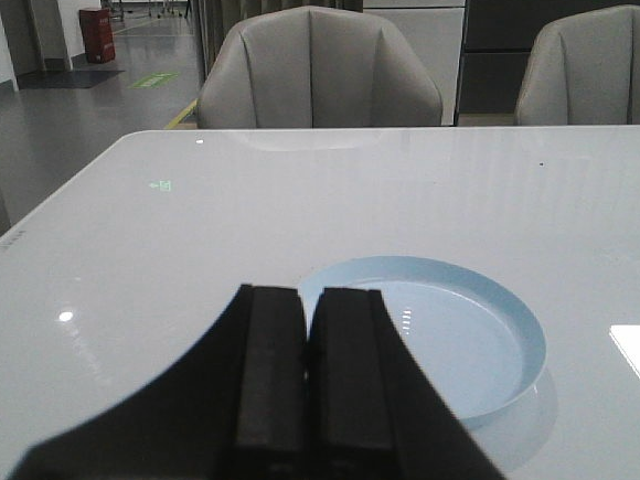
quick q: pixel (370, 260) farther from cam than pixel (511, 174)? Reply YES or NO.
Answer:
NO
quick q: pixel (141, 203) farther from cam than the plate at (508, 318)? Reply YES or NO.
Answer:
YES
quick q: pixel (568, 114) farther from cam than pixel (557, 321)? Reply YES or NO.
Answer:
YES
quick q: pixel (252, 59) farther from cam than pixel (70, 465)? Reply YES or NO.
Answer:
YES
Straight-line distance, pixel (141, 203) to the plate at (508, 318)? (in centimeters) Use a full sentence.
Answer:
The distance from pixel (141, 203) to the plate at (508, 318) is 42.8 cm.
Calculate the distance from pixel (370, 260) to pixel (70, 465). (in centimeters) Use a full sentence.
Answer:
The distance from pixel (370, 260) to pixel (70, 465) is 41.9 cm.
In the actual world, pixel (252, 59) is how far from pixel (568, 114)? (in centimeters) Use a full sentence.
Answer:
Between pixel (252, 59) and pixel (568, 114), the distance is 63.4 cm.
